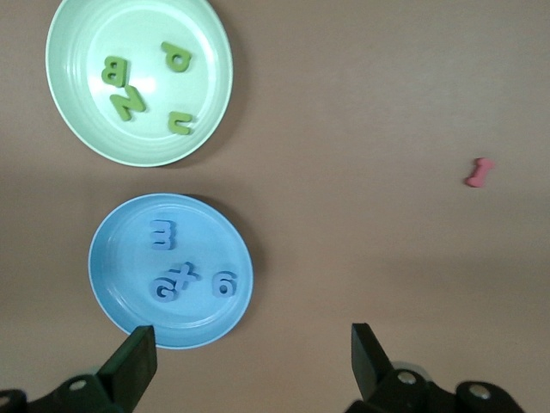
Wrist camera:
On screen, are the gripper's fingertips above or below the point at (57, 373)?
above
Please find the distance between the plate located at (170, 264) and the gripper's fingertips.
~27.4 cm
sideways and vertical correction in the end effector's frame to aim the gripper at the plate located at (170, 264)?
11.8 cm to the left, 3.9 cm down
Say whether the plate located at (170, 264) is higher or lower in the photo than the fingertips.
higher
